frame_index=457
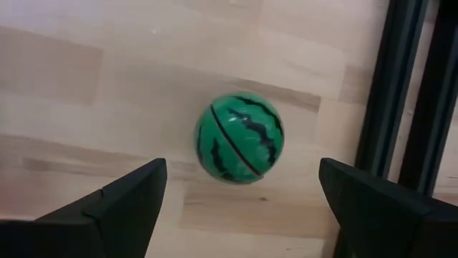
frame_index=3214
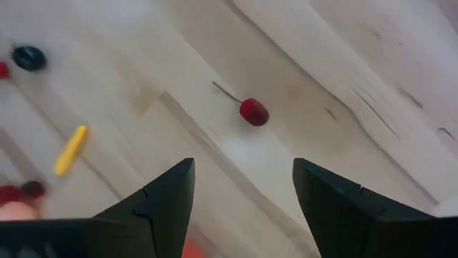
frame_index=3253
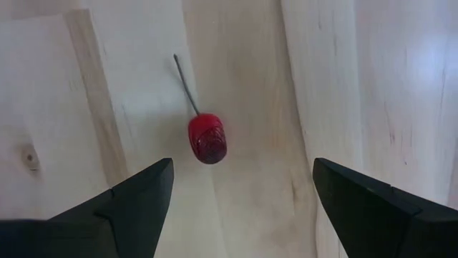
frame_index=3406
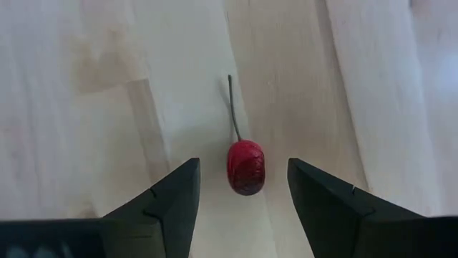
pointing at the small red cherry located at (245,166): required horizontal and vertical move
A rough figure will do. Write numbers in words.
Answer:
three millimetres left and three millimetres up
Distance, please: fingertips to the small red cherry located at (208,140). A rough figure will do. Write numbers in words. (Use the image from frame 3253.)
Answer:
twenty-three millimetres
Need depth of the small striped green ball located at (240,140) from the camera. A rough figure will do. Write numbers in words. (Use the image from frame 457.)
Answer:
one hundred thirty-six millimetres
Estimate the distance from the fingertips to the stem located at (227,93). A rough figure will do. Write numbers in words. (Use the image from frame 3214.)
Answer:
one hundred three millimetres
